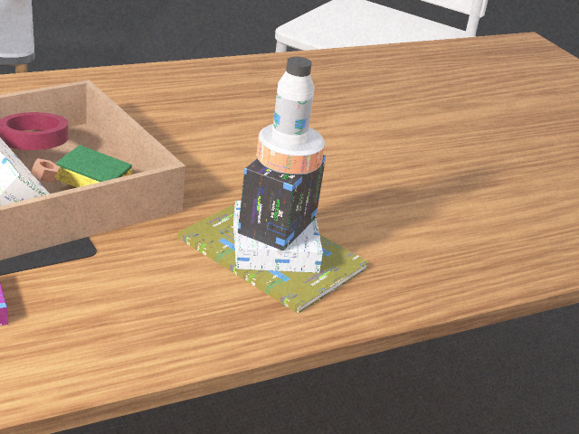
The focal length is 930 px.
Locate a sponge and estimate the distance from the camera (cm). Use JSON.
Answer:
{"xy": [90, 167], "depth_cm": 130.6}

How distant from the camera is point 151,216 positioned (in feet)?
4.257

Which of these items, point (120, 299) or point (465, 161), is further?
point (465, 161)

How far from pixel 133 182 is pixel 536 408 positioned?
3.780 ft

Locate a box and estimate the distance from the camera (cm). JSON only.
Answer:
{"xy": [278, 204], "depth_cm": 116.7}

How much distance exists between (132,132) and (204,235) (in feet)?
0.720

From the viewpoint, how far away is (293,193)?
1.157 meters

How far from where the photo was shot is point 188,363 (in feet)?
3.493

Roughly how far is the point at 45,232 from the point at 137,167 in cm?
22.9

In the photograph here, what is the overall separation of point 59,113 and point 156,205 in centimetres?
29.1

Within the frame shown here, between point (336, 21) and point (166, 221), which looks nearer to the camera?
point (166, 221)

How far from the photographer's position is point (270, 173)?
1163 mm

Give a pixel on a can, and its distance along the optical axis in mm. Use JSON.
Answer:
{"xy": [290, 155], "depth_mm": 1144}

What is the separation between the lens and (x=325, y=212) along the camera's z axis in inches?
54.19

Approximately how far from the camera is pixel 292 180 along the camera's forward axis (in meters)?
1.154

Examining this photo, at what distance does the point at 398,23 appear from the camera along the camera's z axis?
2577 millimetres

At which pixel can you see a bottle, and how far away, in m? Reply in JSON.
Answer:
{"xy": [293, 103], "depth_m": 1.125}

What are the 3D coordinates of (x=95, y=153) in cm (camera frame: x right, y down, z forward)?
(-28.0, -9.2, 133.8)

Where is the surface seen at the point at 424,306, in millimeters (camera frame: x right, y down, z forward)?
(177, 116, 1210)

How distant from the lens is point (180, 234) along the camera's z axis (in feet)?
4.155

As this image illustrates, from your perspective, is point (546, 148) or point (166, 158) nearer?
point (166, 158)
